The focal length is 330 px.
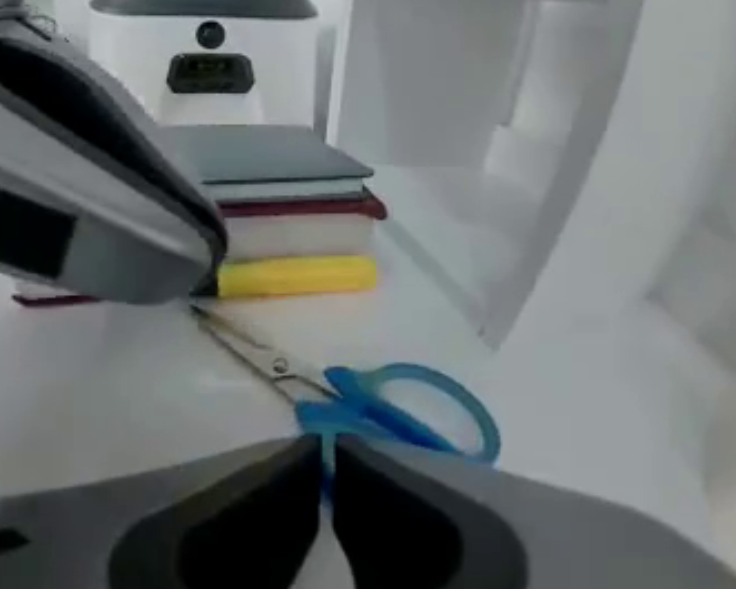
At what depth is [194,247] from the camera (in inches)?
2.94

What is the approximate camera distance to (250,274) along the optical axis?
171 mm

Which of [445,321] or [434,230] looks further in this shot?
[434,230]

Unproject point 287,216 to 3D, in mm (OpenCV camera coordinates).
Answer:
(-42, -41, 171)

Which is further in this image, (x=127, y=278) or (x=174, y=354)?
(x=174, y=354)

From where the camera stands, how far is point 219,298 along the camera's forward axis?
0.172 metres

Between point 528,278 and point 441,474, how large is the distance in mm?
106

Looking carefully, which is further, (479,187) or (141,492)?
(479,187)

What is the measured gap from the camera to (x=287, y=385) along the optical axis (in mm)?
143

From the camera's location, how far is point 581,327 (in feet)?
0.701

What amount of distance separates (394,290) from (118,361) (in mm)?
157

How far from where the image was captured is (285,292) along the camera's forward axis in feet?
0.596

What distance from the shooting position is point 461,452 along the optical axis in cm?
13.1

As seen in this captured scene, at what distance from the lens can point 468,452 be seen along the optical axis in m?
0.133

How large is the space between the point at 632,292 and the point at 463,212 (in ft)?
0.521

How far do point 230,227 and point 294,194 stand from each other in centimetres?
3.9

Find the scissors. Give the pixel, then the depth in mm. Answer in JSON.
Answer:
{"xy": [401, 407], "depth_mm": 145}

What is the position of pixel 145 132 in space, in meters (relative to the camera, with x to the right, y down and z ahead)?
(-0.066, -0.049, 0.081)
